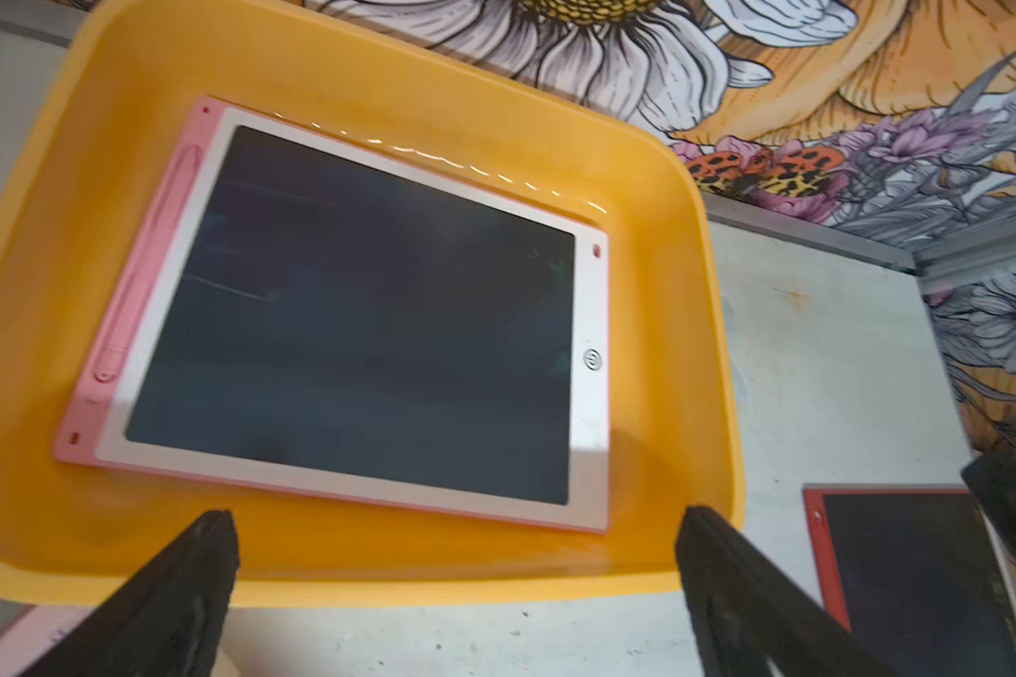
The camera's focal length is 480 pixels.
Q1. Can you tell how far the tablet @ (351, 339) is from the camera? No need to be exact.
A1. About 11 in

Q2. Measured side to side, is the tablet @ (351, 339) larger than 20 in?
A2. No

